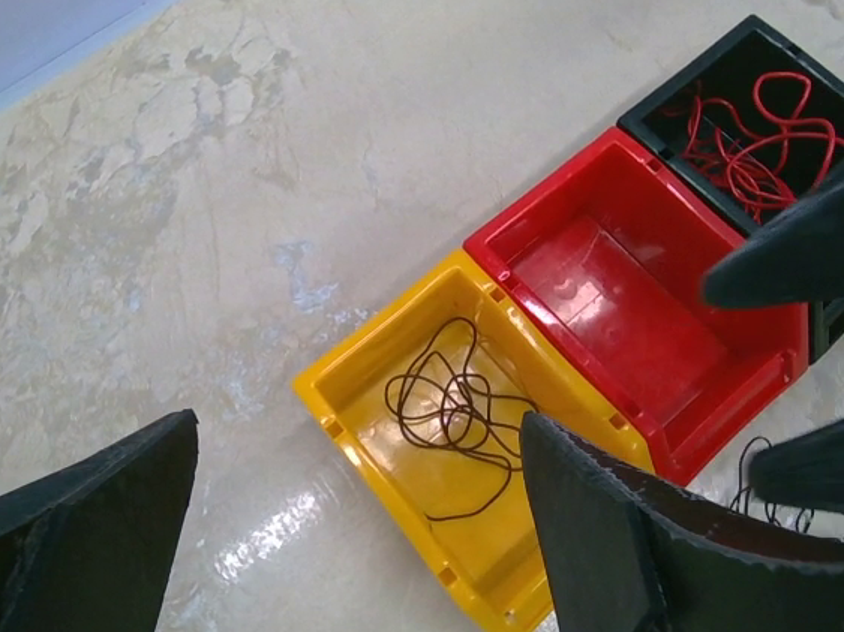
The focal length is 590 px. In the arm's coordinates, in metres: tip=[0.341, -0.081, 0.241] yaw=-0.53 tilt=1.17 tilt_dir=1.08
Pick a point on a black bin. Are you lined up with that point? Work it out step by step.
Black bin: pixel (754, 50)
Going straight down, the gripper lands at: (392, 473)
Error right in the image ≈ 0.225 m
Error up in the image ≈ 0.256 m
Image right, in the arm's axes = (cos(yaw), sin(yaw)) = (cos(-0.53), sin(-0.53)) = (0.863, -0.506)
Image up, in the arm's axes = (-sin(yaw), cos(yaw)) = (0.506, 0.863)
Move = error right × image right + error up × image up = 0.225 × (0.863, -0.506) + 0.256 × (0.506, 0.863) = (0.324, 0.107) m
Goal = tip + move = (0.341, -0.081) + (0.324, 0.107) = (0.665, 0.026) m
Length of the move = √(0.324² + 0.107²) = 0.341 m
Lined up (within 0.02 m)? 0.341 ≥ 0.02, so no
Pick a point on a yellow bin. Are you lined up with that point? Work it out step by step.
Yellow bin: pixel (484, 556)
Going straight down, the gripper lands at: (392, 473)
Error right in the image ≈ 0.050 m
Error up in the image ≈ -0.042 m
Image right, in the arm's axes = (cos(yaw), sin(yaw)) = (cos(-0.53), sin(-0.53)) = (0.863, -0.506)
Image up, in the arm's axes = (-sin(yaw), cos(yaw)) = (0.506, 0.863)
Move = error right × image right + error up × image up = 0.050 × (0.863, -0.506) + (-0.042) × (0.506, 0.863) = (0.022, -0.062) m
Goal = tip + move = (0.341, -0.081) + (0.022, -0.062) = (0.363, -0.143) m
Length of the move = √(0.022² + (-0.062)²) = 0.066 m
Lined up (within 0.02 m)? 0.066 ≥ 0.02, so no
